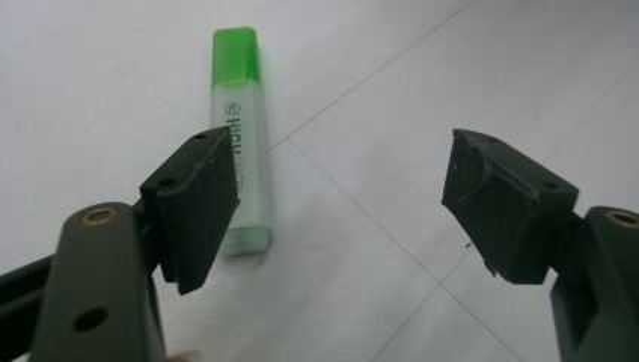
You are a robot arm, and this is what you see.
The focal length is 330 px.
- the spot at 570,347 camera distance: 6 cm
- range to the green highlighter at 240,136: 14 cm
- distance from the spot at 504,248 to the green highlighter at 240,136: 11 cm
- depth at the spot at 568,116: 16 cm
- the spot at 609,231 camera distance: 7 cm
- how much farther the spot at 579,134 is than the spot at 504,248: 7 cm
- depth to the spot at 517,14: 20 cm
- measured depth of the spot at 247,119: 15 cm
